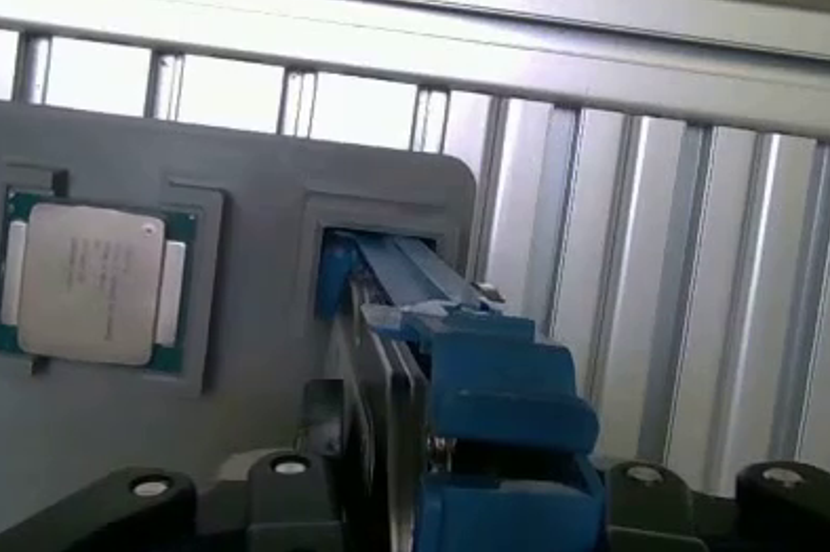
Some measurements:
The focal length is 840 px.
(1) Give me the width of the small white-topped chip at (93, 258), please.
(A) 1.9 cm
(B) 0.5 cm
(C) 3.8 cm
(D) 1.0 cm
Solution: (C)
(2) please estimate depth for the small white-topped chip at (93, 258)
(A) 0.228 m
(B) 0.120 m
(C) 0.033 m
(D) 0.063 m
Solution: (A)
